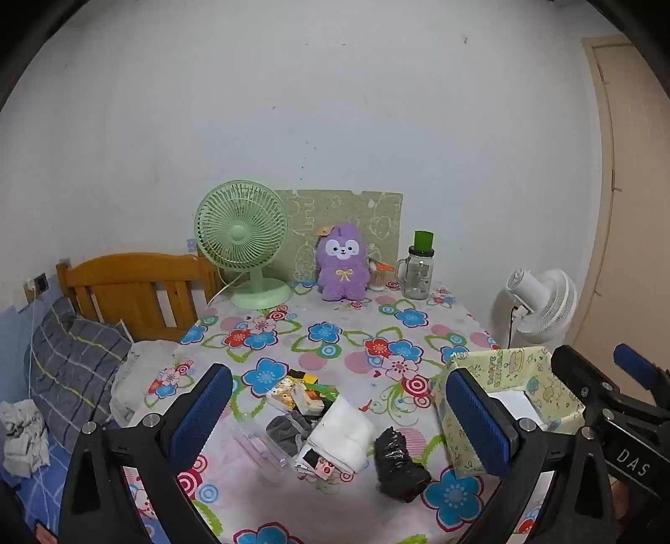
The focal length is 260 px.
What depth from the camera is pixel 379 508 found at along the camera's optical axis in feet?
0.707

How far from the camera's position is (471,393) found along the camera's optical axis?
8.5 centimetres

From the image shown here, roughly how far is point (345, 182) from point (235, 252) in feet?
1.236

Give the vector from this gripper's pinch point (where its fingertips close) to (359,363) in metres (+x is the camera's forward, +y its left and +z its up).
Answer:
(0.334, -0.040, -0.096)

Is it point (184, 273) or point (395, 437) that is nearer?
point (395, 437)

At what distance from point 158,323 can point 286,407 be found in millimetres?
782

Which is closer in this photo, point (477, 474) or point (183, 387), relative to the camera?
point (477, 474)

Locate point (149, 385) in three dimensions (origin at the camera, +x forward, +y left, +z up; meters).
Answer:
(0.459, 0.443, -0.218)

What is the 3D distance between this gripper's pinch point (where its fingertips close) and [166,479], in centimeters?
10.0

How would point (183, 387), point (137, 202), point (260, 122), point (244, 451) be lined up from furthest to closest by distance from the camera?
point (137, 202), point (260, 122), point (183, 387), point (244, 451)

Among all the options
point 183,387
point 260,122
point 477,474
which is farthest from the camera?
point 260,122

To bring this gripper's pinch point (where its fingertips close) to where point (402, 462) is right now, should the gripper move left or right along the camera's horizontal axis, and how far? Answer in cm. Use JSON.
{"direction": "right", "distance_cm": 7.6}

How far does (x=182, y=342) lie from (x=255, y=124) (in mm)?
614

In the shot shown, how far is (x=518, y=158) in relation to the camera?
0.662m

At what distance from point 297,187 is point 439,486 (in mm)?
754

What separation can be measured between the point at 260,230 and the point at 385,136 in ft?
1.499

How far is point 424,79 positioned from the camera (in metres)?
0.557

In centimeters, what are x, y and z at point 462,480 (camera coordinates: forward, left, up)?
(23.4, -15.8, -23.9)

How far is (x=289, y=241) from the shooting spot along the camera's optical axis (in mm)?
763

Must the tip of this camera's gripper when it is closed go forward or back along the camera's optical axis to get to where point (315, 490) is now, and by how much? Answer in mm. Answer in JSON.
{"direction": "forward", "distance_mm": 108}

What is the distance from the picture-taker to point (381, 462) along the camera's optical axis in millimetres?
260

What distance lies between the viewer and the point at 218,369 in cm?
9.9

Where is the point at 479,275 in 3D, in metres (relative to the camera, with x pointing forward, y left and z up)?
(0.843, -0.518, 0.063)

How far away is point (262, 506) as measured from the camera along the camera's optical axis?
0.211m

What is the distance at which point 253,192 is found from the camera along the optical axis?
19.35 inches

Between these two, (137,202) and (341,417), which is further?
(137,202)

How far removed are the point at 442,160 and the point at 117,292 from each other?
1253 mm
